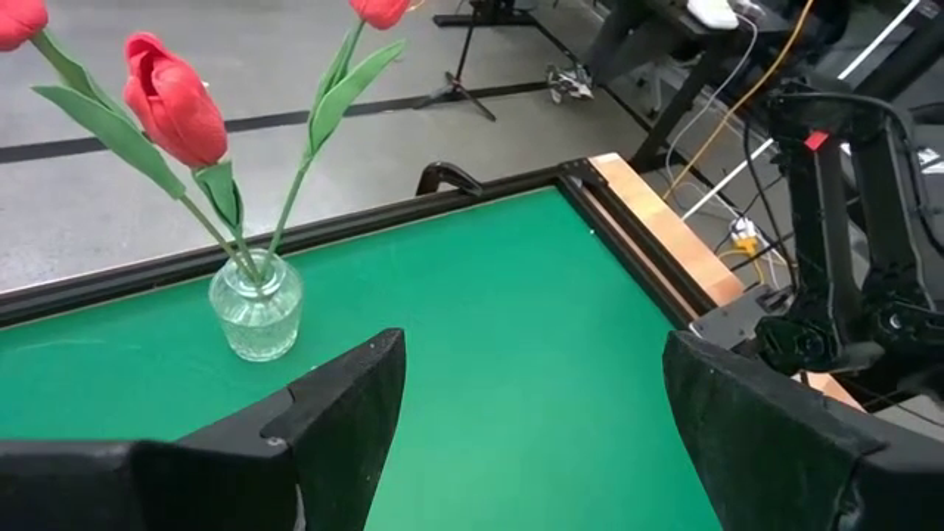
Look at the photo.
end effector approach distance the far-centre vase at x=257, y=309: 250 mm
sideways offset of the far-centre vase at x=257, y=309 from fingertips: left by 186 mm
